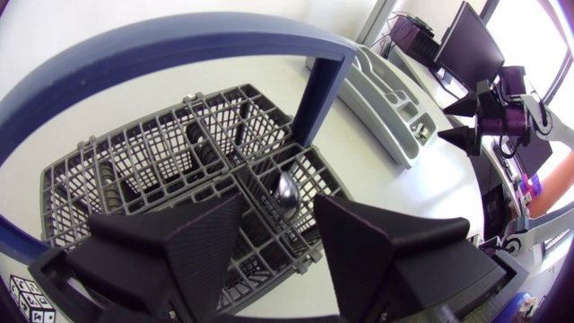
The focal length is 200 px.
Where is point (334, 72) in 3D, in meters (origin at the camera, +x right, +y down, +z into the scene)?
(0.029, -0.038, 0.097)

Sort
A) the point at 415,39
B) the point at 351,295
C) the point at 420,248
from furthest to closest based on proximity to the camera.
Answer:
the point at 415,39 > the point at 351,295 > the point at 420,248

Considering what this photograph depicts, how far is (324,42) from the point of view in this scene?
0.072 m

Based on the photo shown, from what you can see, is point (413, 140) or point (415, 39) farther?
point (415, 39)

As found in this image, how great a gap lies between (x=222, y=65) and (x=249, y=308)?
1.362ft

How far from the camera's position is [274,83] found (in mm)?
394

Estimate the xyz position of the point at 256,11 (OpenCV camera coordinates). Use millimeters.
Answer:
(-72, -451, 570)

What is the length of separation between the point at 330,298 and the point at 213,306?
190mm

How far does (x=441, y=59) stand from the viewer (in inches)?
30.22

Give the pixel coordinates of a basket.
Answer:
[134, 179]

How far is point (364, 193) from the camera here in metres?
0.294

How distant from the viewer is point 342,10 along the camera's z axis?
0.839 metres

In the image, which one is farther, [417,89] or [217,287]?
[417,89]

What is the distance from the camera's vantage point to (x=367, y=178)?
1.032ft

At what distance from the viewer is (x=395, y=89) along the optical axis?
0.529 metres

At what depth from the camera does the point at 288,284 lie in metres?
0.192

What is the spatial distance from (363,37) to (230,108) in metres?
0.835

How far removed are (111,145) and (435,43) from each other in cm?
148.0
